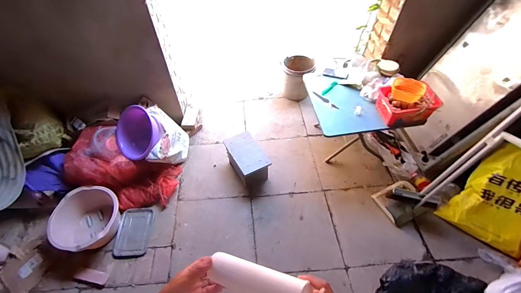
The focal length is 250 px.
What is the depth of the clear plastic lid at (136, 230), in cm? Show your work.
Opposite edges: (139, 208), (128, 258)
Actual size ≈ 33.0 cm
Apparent size = √((139 - 128)² + (258 - 208)²) = 51 px
Depth = focal length × actual size / apparent size = 250 × 33.0 / 51 = 161.8 cm
